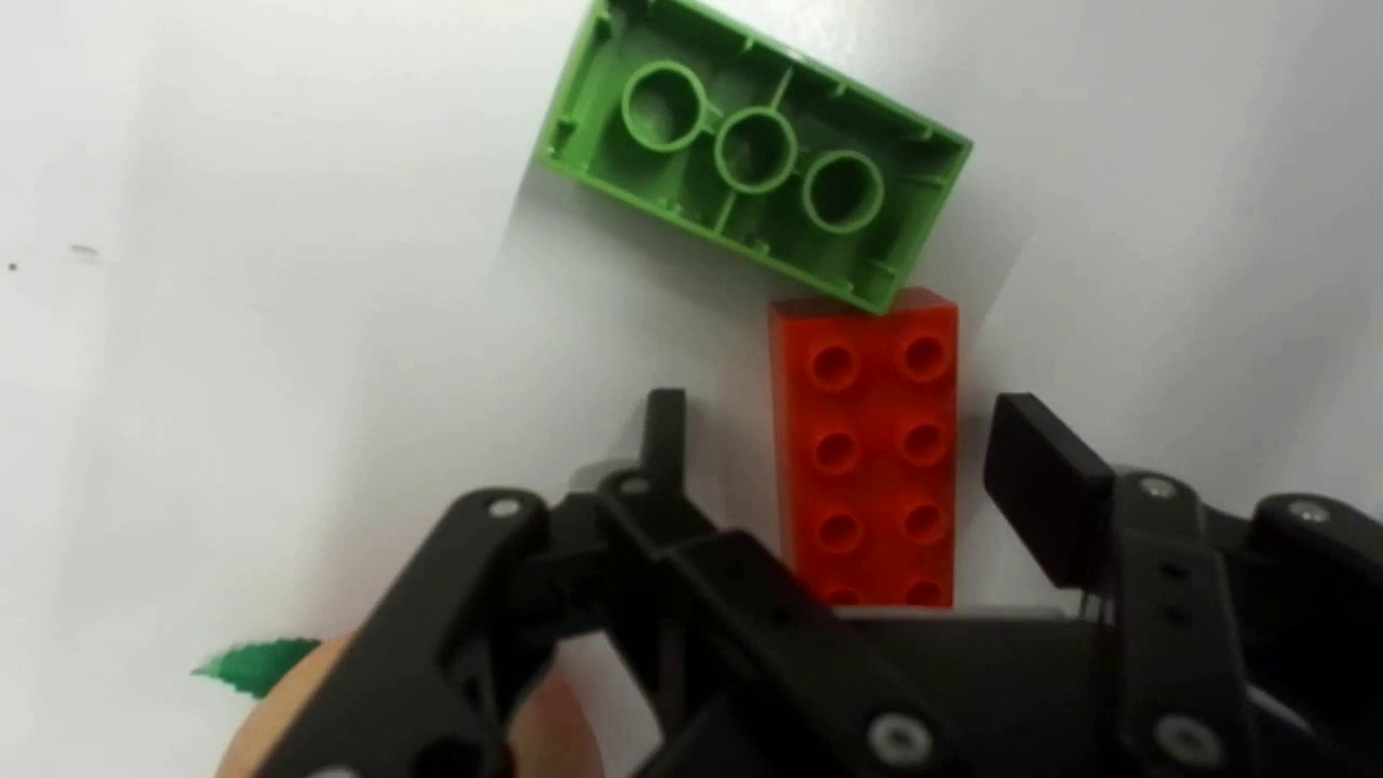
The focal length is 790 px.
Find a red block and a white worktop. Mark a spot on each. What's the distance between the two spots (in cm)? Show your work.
Red block: at (876, 486), depth ~ 15.2 cm
White worktop: at (325, 325), depth ~ 16.0 cm
Offset across the image ~ 11.4 cm
Depth offset = 16.0 - 15.2 = 0.8 cm
Distance = sqrt(offset across the image**2 + depth offset**2) = sqrt(11.4**2 + 0.8**2) = 11.4 cm
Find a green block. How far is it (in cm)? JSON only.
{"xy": [755, 150], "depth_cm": 13.5}
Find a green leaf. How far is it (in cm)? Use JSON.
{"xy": [259, 666], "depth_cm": 17.6}
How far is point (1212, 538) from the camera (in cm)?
11.7
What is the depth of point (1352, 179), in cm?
16.3
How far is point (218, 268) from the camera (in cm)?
15.5
